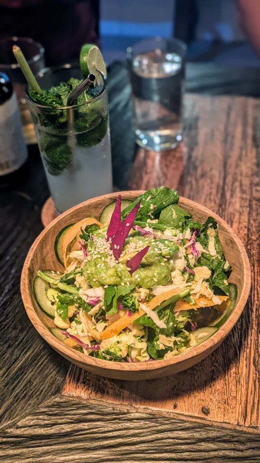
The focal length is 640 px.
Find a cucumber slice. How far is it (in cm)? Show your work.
Position in the image: (228, 308)
Opposite edges: (216, 327), (236, 287)
Span in the image = √((236 − 216)² + (327 − 287)²) = 45 px
Actual span ≈ 4.0 cm
Depth = focal length × actual span / span in the image = 640 × 4.0 / 45 = 56.9 cm
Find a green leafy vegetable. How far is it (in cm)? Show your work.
Position in the image: (152, 203)
Opposite edges: (122, 217), (177, 191)
Span in the image = √((177 − 122)² + (217 − 191)²) = 61 px
Actual span ≈ 5.8 cm
Depth = focal length × actual span / span in the image = 640 × 5.8 / 61 = 60.9 cm
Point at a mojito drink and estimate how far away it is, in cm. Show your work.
Position in the image: (72, 137)
Opposite edges: (61, 68), (82, 200)
Span in the image = √((82 − 61)² + (200 − 68)²) = 134 px
Actual span ≈ 13.9 cm
Depth = focal length × actual span / span in the image = 640 × 13.9 / 134 = 66.4 cm
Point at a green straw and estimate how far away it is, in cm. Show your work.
Position in the image: (25, 69)
Opposite edges: (14, 44), (38, 92)
Span in the image = √((38 − 14)² + (92 − 44)²) = 54 px
Actual span ≈ 5.2 cm
Depth = focal length × actual span / span in the image = 640 × 5.2 / 54 = 61.6 cm
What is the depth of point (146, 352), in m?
0.550
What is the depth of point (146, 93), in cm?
83.9
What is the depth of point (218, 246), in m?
0.599
